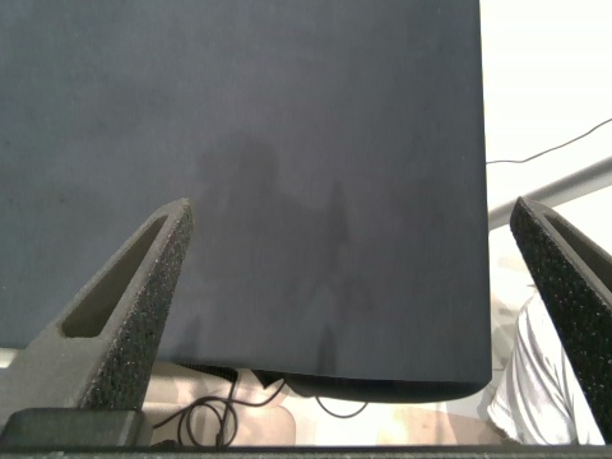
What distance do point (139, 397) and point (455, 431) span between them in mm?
1227

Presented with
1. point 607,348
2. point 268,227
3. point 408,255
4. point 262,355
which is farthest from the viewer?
point 408,255

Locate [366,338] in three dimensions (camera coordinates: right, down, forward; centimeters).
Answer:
(5.0, 9.0, 34.0)

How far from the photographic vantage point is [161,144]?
1.110ft

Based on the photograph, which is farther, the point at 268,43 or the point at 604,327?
the point at 268,43

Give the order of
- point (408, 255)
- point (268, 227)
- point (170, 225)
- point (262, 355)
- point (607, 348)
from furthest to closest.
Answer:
point (408, 255) → point (268, 227) → point (262, 355) → point (170, 225) → point (607, 348)

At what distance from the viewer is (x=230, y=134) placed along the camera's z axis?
0.355 m

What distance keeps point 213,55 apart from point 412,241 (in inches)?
9.59

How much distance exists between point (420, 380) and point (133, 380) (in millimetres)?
304

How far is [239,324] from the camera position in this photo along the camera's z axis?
318mm

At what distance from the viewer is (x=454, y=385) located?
35.4cm

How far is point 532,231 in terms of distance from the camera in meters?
0.110

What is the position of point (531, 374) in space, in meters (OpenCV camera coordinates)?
(0.495, 0.319, 0.895)

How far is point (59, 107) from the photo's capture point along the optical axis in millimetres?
325

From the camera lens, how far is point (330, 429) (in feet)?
3.425

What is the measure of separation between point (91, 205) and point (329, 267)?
190mm

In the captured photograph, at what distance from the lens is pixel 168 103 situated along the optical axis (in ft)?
1.143

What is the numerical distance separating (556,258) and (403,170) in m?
0.297

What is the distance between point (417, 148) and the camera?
39.9cm

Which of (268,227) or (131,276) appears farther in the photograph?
(268,227)

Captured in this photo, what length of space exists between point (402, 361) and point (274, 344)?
0.355ft

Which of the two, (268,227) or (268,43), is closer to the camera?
(268,227)

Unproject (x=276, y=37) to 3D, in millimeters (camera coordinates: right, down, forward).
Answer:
(-28, -181, 390)
